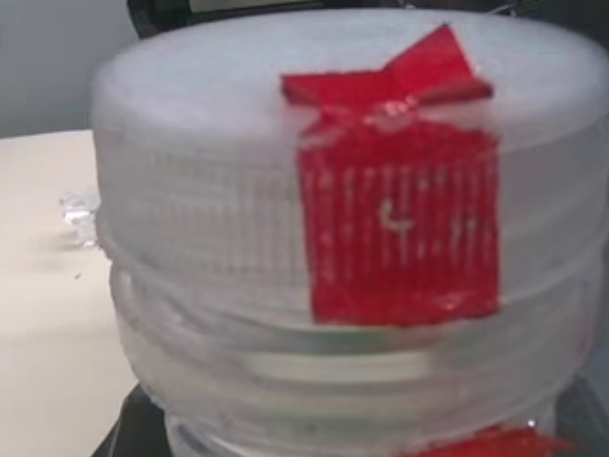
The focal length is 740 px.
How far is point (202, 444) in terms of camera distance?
0.056 m

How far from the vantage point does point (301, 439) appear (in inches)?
2.07

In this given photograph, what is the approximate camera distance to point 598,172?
0.187 ft

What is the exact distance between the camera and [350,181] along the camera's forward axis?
0.052m

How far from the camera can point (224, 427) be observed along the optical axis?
5.4 cm

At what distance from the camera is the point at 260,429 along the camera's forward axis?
0.053m
